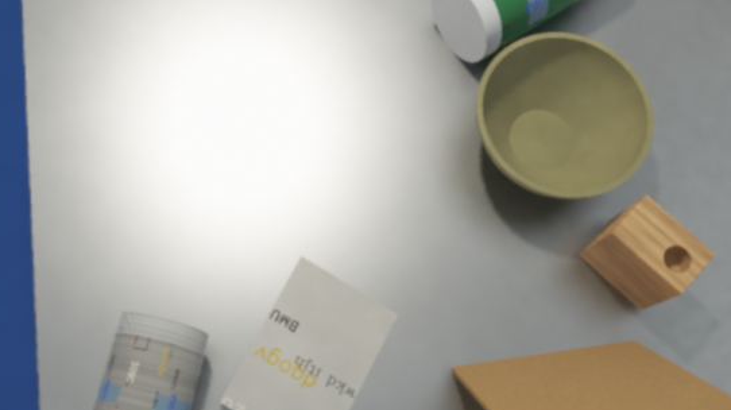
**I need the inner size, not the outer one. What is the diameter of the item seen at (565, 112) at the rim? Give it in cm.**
13 cm

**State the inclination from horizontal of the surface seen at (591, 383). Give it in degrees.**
63 degrees

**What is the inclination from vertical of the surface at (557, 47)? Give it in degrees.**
21 degrees

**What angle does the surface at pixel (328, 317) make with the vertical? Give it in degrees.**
76 degrees

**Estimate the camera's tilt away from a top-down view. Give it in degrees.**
21 degrees

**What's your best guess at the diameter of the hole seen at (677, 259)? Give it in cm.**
2 cm

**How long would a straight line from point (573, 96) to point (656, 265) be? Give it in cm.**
16 cm

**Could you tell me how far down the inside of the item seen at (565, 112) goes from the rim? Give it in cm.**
5 cm

